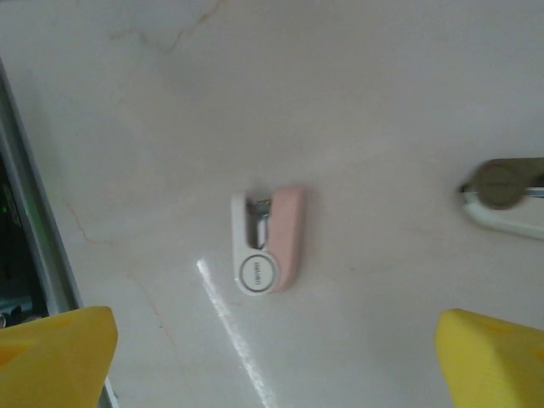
Input: Lateral shift needed to align the end effector with the metal rail at pixel <34, 246>, in inches?
Output: left 7.7 inches
Input: From the wrist cam's point of view, where is the olive stapler at pixel <507, 201> relative to the gripper's aim, horizontally and vertically, in inches?
Output: right 4.4 inches / up 0.1 inches
Input: would 3 inches of forward travel leave the gripper short of the metal rail at pixel <34, 246>
Yes or no?
Output: yes
Input: The small pink-and-white stapler at pixel <269, 240>: nearer than 10 inches to the end effector's fingertips? Yes or no?
Output: yes
Input: what depth is the olive stapler at pixel <507, 201> at
[inches]
Output: 6.3 inches
